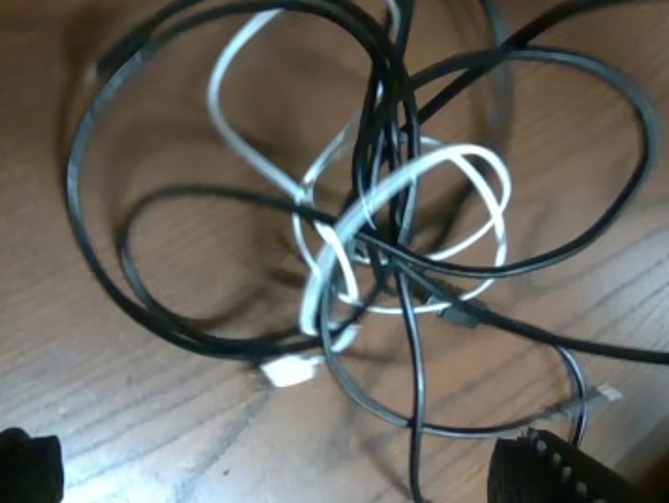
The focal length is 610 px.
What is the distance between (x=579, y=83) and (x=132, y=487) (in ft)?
1.10

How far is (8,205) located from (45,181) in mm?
17

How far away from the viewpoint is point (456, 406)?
0.33 metres

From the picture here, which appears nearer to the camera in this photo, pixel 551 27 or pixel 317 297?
pixel 317 297

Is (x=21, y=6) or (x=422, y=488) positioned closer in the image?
(x=21, y=6)

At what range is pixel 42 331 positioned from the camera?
0.23 m

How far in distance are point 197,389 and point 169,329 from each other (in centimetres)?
3.0

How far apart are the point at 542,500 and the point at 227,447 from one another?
0.664 ft

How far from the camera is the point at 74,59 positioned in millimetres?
240

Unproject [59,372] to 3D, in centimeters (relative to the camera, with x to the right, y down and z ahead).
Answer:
(-11.1, 4.9, 23.5)

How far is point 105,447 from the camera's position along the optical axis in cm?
24.3

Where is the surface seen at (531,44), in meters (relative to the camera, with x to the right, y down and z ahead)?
(0.113, -0.120, 0.364)

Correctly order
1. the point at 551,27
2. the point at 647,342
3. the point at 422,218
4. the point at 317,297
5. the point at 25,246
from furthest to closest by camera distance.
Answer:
the point at 647,342 → the point at 551,27 → the point at 422,218 → the point at 317,297 → the point at 25,246

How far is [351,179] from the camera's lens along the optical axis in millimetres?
301

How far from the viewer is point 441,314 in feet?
1.07

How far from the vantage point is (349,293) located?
297 mm

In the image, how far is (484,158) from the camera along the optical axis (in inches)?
13.48

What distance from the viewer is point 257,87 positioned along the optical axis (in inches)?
11.00

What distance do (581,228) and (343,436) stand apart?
0.640ft

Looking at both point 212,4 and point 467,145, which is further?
point 467,145

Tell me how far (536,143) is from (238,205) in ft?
0.62

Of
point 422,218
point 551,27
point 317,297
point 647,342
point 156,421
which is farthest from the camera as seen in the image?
point 647,342

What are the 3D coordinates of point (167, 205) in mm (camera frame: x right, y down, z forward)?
(-72, -20, 258)
